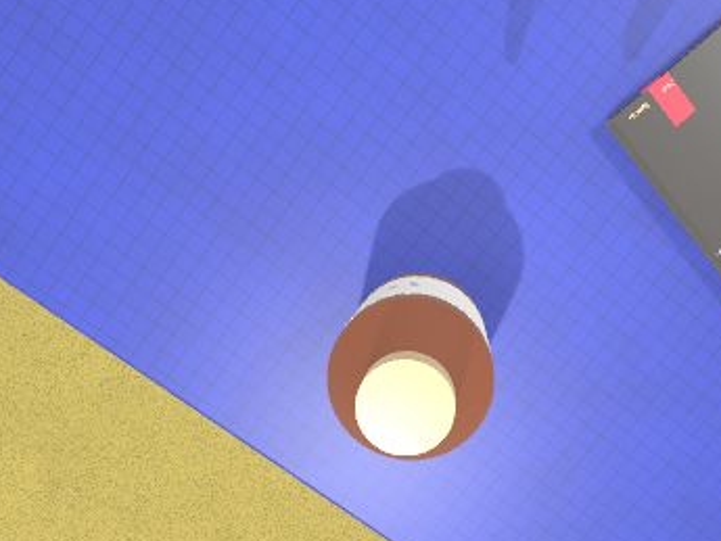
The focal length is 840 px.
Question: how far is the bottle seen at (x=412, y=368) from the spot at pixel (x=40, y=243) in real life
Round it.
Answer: about 20 cm

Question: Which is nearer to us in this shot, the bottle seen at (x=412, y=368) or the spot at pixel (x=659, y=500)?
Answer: the bottle seen at (x=412, y=368)

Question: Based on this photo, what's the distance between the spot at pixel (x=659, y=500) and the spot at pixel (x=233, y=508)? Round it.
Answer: about 74 cm

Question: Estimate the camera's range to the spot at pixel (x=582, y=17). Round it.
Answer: about 35 cm

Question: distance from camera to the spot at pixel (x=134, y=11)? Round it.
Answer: about 37 cm

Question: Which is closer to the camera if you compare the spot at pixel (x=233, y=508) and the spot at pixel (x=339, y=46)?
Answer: the spot at pixel (x=339, y=46)

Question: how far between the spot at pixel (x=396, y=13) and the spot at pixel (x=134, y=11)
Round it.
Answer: about 10 cm

